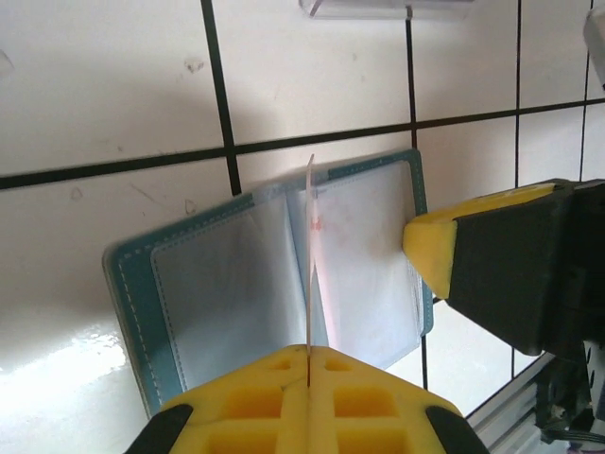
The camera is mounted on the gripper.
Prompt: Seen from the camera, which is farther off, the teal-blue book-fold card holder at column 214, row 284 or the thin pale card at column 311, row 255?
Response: the thin pale card

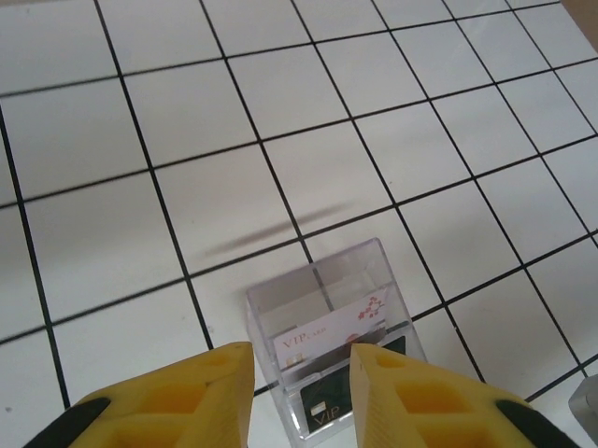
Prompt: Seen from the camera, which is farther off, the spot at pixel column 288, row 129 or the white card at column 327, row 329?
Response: the spot at pixel column 288, row 129

